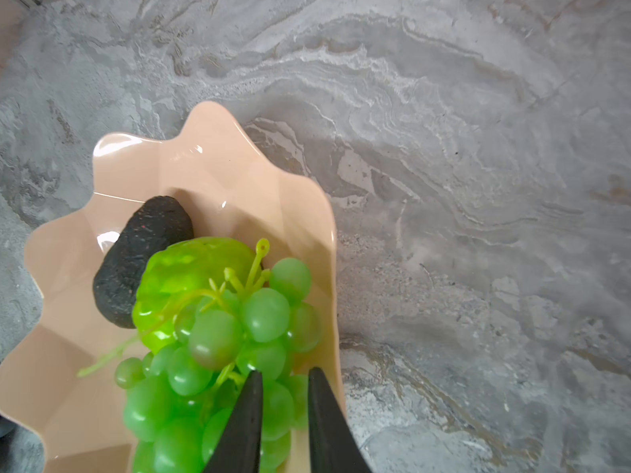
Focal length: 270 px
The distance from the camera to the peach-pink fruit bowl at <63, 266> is 0.189 m.
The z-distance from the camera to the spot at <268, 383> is 0.105 m.
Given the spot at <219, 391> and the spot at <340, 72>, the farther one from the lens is the spot at <340, 72>.
